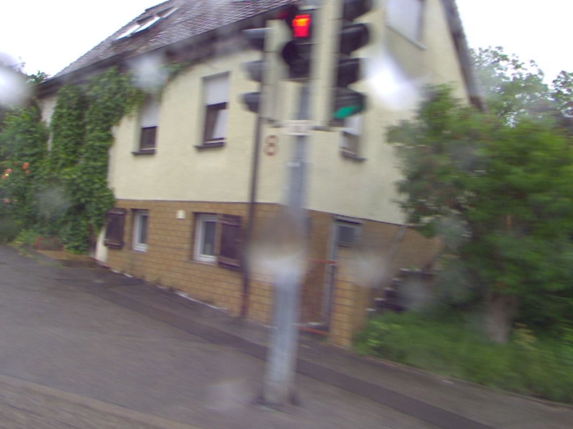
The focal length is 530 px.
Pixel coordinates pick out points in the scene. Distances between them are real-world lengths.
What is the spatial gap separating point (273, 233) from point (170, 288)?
8.21ft

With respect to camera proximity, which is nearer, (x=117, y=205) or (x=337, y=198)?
(x=337, y=198)

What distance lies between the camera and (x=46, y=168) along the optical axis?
492 inches

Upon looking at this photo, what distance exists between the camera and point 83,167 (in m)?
11.3

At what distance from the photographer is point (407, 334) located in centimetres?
700

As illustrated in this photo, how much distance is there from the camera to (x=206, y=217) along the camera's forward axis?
9.12 meters

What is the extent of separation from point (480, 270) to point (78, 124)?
9225mm

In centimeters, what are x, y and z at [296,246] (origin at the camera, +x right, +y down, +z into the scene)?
(7, 25, 439)

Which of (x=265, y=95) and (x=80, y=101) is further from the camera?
(x=80, y=101)

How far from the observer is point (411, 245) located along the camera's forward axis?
35.3 feet

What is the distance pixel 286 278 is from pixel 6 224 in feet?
34.4

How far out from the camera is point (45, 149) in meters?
13.3

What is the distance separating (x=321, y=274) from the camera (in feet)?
24.7

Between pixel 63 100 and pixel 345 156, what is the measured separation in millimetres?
7469

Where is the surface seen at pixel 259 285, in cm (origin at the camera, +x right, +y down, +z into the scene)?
(-40, 101, 780)

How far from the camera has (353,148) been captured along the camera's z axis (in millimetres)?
9470

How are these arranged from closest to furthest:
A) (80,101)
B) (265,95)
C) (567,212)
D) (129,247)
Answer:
(265,95) < (567,212) < (129,247) < (80,101)

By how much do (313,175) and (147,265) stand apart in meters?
3.71

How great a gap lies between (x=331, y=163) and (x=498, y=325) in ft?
11.0

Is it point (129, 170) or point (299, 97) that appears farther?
point (129, 170)

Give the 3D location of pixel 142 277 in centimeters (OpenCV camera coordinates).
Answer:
(-277, 116, 990)

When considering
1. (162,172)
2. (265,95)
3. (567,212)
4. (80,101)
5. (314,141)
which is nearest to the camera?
(265,95)

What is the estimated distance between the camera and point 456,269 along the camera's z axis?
778 cm
